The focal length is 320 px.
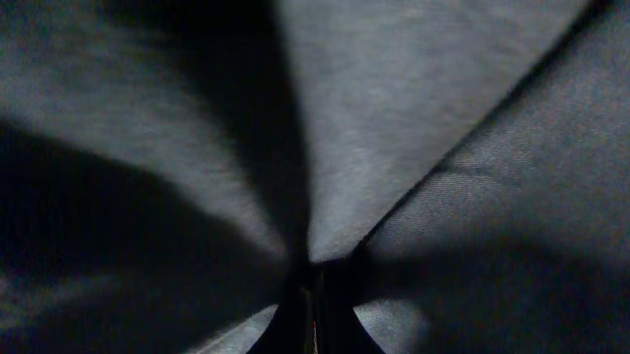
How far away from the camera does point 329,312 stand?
2.73 inches
